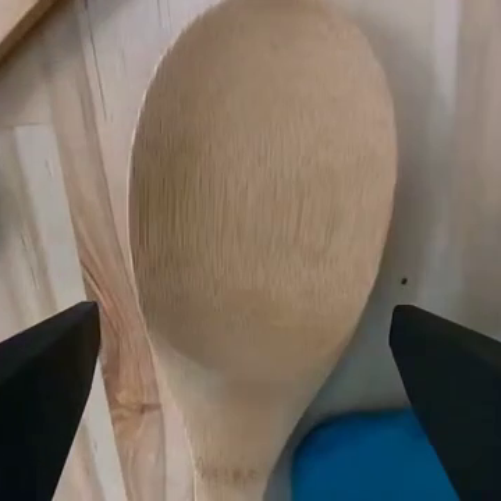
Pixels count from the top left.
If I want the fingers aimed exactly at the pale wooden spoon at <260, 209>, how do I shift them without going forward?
It needs 0.1 inches right and 1.1 inches up.

